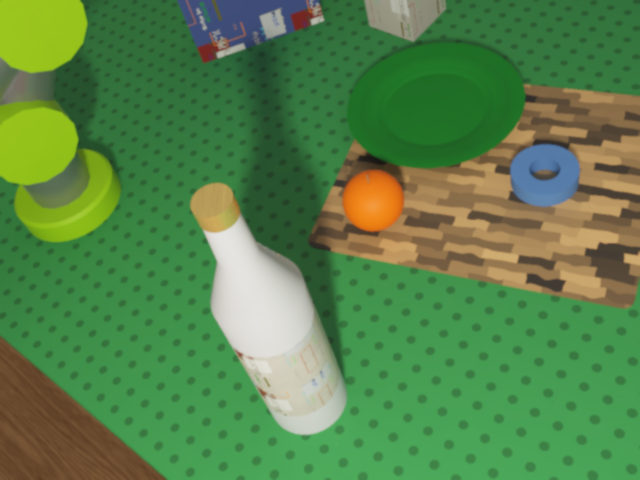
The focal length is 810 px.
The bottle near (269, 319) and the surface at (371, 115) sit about 0.436 metres from each other.
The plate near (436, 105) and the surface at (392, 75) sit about 0.076 metres from each other.
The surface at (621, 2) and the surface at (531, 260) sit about 0.413 metres from each other.
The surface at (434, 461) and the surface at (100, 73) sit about 0.744 metres from each other.
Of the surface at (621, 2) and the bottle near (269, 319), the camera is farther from the surface at (621, 2).
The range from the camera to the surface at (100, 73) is 1.157 metres.
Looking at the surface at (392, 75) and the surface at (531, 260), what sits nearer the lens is the surface at (531, 260).
